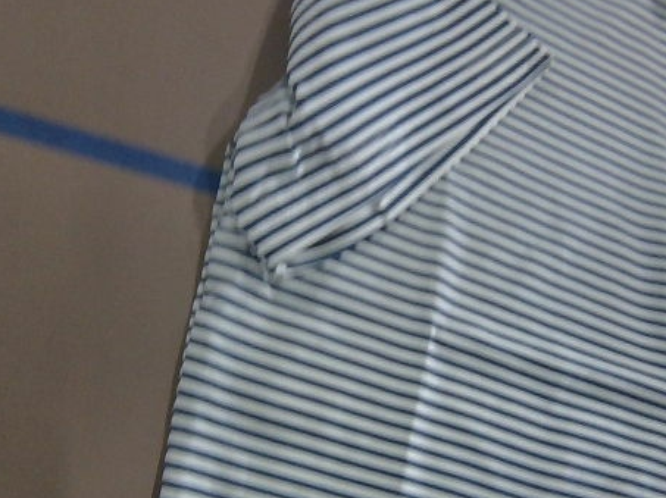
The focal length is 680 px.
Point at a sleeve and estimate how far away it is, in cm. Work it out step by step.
Location: (402, 74)
Opposite edges: (290, 45), (430, 185)
Size in pixels = √((430 - 290)² + (185 - 45)²) = 198 px
Physical size ≈ 7.7 cm
Distance from the camera = focal length × physical size / size in pixels = 680 × 7.7 / 198 = 26.4 cm
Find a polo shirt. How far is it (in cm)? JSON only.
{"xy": [500, 432], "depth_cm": 27.8}
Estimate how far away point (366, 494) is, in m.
0.25
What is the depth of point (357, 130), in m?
0.26
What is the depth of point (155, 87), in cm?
25.1
